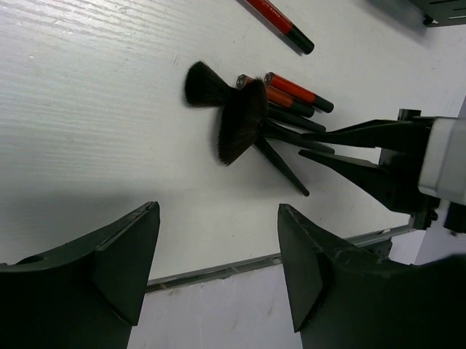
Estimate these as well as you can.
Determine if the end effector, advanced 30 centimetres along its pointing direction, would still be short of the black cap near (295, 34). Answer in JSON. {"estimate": false}
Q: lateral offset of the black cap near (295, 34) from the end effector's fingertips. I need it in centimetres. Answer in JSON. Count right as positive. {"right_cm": 6.8}
